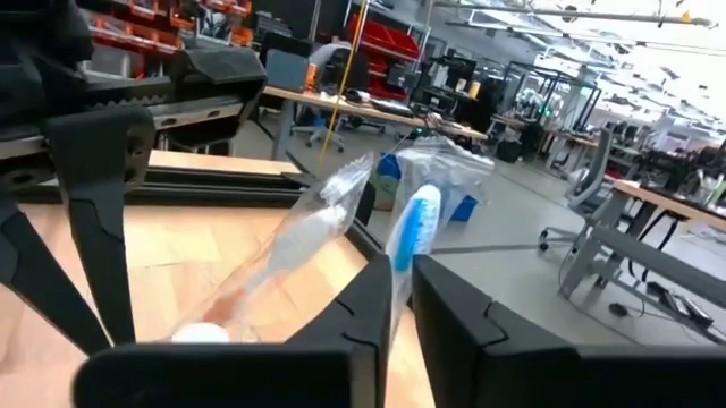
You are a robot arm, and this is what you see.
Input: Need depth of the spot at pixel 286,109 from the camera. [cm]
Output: 230.7 cm
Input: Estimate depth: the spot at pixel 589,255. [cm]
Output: 245.9 cm
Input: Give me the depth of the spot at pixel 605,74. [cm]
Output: 462.3 cm
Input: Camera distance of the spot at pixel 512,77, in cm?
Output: 505.9 cm
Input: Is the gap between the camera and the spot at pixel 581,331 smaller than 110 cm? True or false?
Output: false
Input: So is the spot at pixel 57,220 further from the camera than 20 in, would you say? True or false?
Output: false
